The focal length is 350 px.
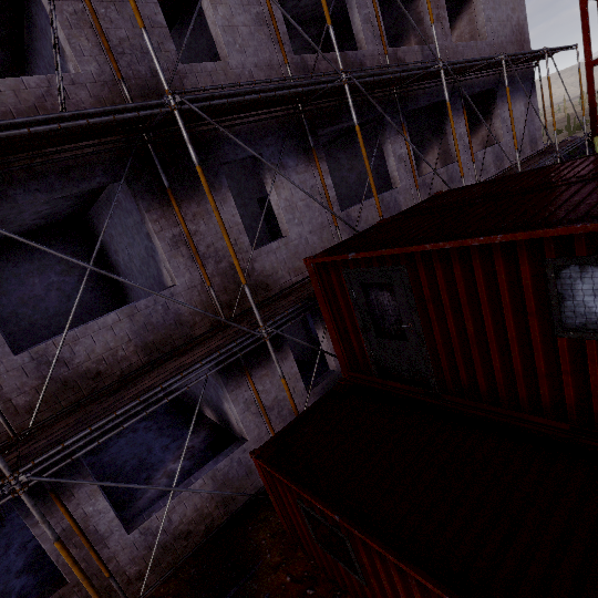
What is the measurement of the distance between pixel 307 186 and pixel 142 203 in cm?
421

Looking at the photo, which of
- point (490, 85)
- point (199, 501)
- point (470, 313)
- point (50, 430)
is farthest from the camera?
point (490, 85)

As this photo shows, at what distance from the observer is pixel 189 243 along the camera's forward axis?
7.13m

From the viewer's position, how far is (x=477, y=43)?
1455cm

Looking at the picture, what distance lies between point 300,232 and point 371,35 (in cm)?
658

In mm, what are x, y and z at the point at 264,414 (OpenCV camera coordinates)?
(-831, 2727, 8243)

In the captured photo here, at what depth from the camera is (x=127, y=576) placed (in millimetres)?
6647

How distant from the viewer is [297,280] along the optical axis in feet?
29.9

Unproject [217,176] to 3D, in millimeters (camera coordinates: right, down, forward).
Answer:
(-1782, -2655, 7743)

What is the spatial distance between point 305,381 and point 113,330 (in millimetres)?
7104

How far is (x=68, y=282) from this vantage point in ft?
41.8

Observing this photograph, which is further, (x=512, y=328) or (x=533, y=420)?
(x=533, y=420)

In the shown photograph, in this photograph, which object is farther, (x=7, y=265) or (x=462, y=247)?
(x=7, y=265)

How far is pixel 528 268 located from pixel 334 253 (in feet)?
10.5

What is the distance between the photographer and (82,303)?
1302cm

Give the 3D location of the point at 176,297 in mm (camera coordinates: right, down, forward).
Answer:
(-2516, -28, 7204)

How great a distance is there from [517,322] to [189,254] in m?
5.91

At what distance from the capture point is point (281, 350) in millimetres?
8829

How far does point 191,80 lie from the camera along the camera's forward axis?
24.2 feet

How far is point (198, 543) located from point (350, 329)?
5.75 m

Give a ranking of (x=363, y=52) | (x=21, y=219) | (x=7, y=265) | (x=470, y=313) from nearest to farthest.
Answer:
(x=470, y=313) → (x=21, y=219) → (x=363, y=52) → (x=7, y=265)

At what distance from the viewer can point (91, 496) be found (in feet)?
20.6

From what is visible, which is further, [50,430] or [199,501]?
[199,501]
